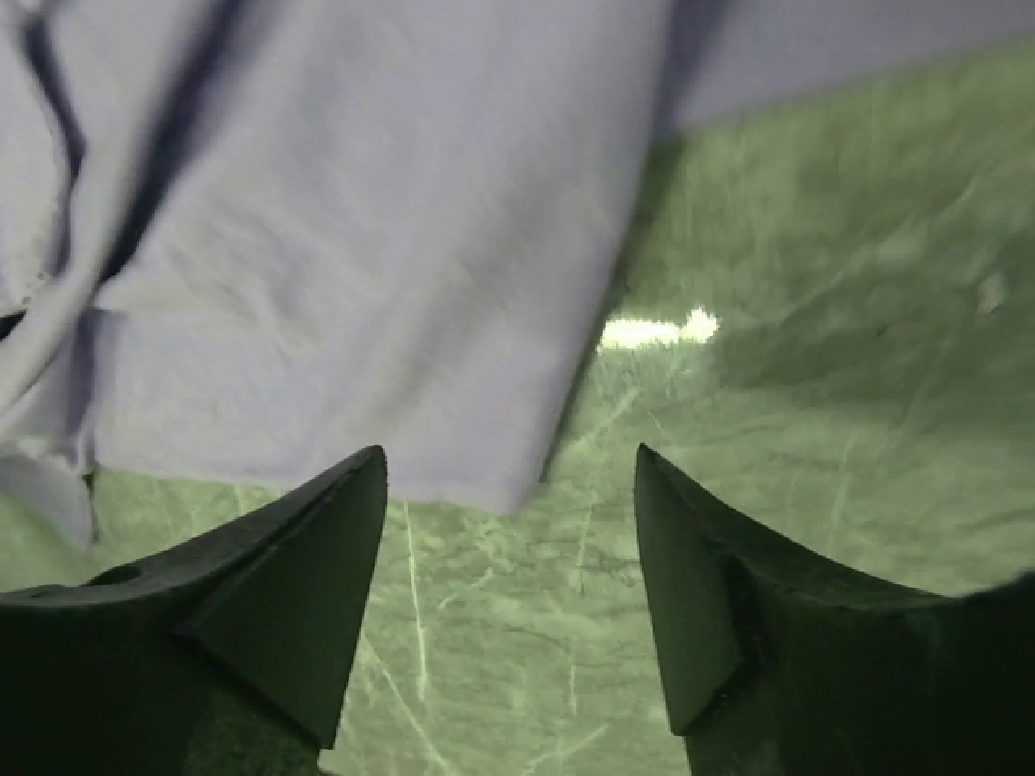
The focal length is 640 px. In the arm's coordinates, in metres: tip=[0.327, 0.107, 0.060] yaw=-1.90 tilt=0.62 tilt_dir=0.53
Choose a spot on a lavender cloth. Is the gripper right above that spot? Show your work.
Lavender cloth: pixel (372, 259)
Where the gripper would land: (589, 383)
Offset right in the picture ≈ -0.075 m
Offset up in the picture ≈ 0.027 m
Picture right, in the arm's axes = (cos(yaw), sin(yaw)) = (cos(-1.90), sin(-1.90)) = (-0.323, -0.946)
Picture up, in the arm's axes = (-sin(yaw), cos(yaw)) = (0.946, -0.323)
Move = offset right × picture right + offset up × picture up = -0.075 × (-0.323, -0.946) + 0.027 × (0.946, -0.323) = (0.050, 0.062) m
New position = tip + move = (0.327, 0.107) + (0.050, 0.062) = (0.377, 0.169) m
Length of the move = √(0.050² + 0.062²) = 0.080 m
Lined up (within 0.02 m)? 0.080 ≥ 0.02, so no
